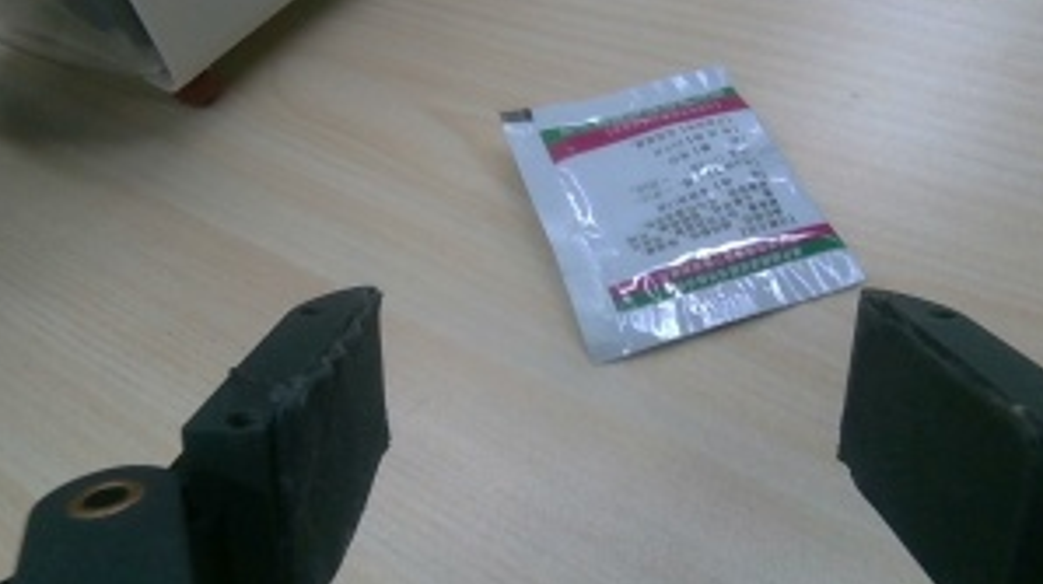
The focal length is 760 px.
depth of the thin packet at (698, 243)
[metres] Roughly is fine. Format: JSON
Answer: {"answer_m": 0.19}
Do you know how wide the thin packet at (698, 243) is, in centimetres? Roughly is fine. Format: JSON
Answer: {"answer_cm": 7}
